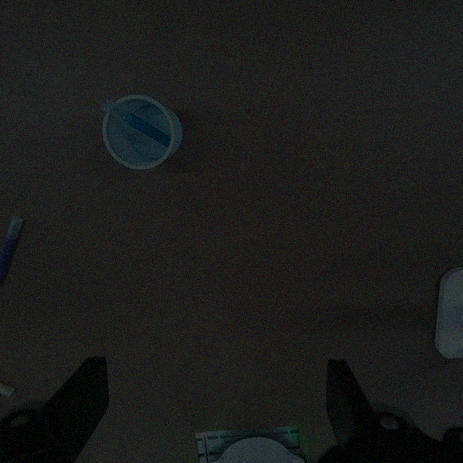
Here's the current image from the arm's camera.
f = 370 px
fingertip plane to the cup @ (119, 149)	348 mm
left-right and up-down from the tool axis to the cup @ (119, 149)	153 mm to the left and 131 mm up
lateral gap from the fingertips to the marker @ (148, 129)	114 mm to the left
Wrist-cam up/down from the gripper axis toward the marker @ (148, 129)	up
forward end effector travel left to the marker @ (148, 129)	350 mm
